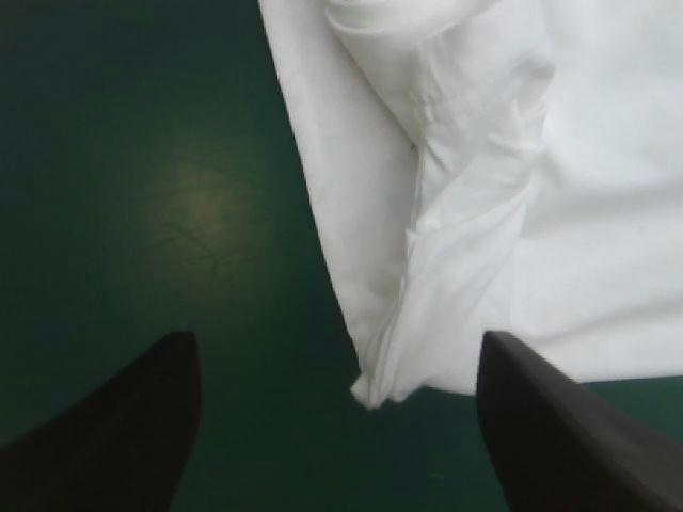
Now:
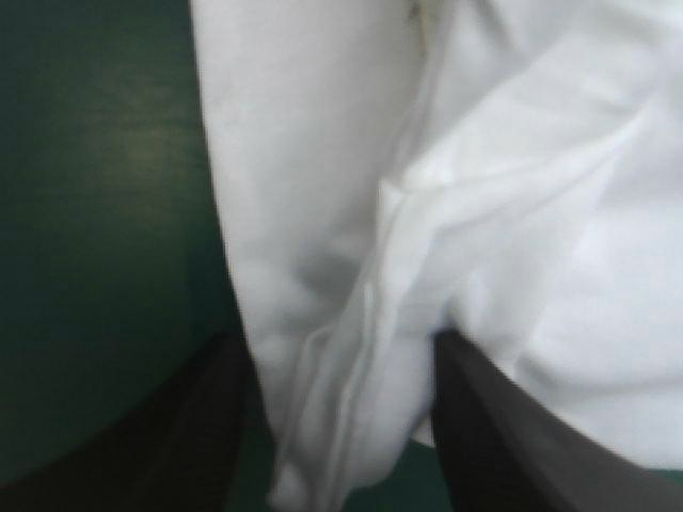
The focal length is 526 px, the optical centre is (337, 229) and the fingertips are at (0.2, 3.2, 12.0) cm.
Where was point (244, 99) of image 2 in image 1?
[333, 199]
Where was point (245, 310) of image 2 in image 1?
[344, 311]
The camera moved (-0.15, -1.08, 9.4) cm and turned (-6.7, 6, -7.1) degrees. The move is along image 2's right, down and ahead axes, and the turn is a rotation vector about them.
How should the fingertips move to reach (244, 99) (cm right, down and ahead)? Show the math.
In image 1: (333, 199)
Lens distortion: small
With the camera's turn undone = (333, 199) rotated by (6.7, -6, 7.1) degrees = (285, 133)
Parallax in x = 285 - 244 = 41 px
Pixels from centre = 285 - 337 = -52 px
Depth = (focal length * move right - pixels from centre * move ahead) / parallax = (526 * (-0.15) - (-52) * 9.4) / 41 = (-78.9 - (-488.8)) / 41 = 409.9 / 41 = 10.0 cm
Right of the camera = (x - centre x) * depth / focal length = (244 - 337) * 10.0 / 526 = -1.8 cm
Down from the camera = (y - centre y) * depth / focal length = (99 - 229) * 10.0 / 526 = -2.5 cm
From the fingertips = (right, down, depth) - fingertips = (-1.8, -2.5, 10.0) - (0.2, 3.2, 12.0) = (-2.0, -5.7, -2.0) cm
Between the fingers? no
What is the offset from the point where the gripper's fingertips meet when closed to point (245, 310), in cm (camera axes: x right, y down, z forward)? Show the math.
In image 1: (344, 311)
Lens distortion: small
With the camera's turn undone = (344, 311) rotated by (6.7, -6, 7.1) degrees = (283, 246)
Parallax in y = 246 - 310 = -64 px
Pixels from centre = 246 - 229 = 17 px
Depth = (focal length * move down - pixels from centre * move ahead) / parallax = (526 * (-1.08) - 17 * 9.4) / (-64) = (-568.08 - 159.8) / (-64) = -727.88 / (-64) = 11.4 cm
Right of the camera = (x - centre x) * depth / focal length = (245 - 337) * 11.4 / 526 = -2.0 cm
Down from the camera = (y - centre y) * depth / focal length = (310 - 229) * 11.4 / 526 = 1.8 cm
From the fingertips = (right, down, depth) - fingertips = (-2.0, 1.8, 11.4) - (0.2, 3.2, 12.0) = (-2.2, -1.4, -0.6) cm
Between the fingers? maybe
